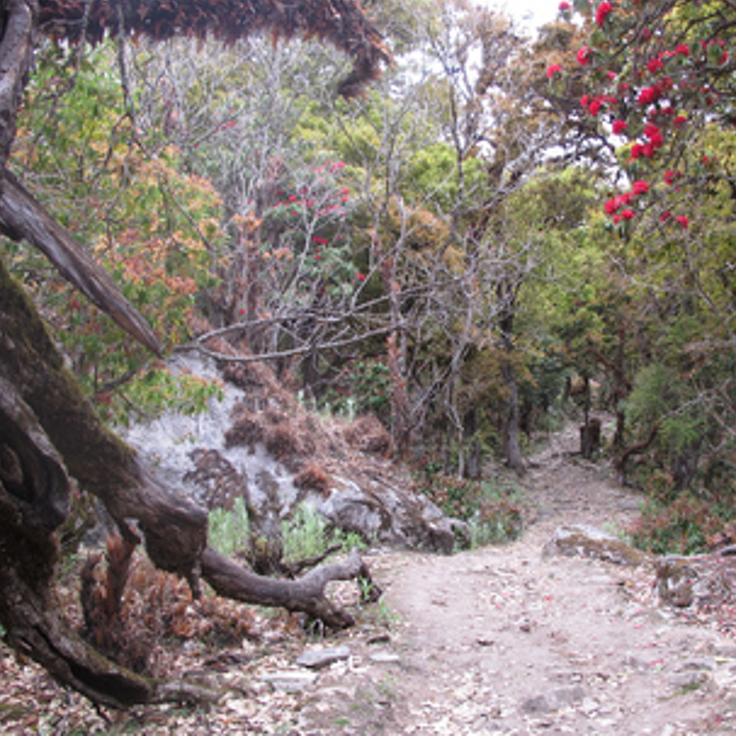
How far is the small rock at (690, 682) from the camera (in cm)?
427.7
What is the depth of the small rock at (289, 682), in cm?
435.5
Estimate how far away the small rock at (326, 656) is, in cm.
476.6
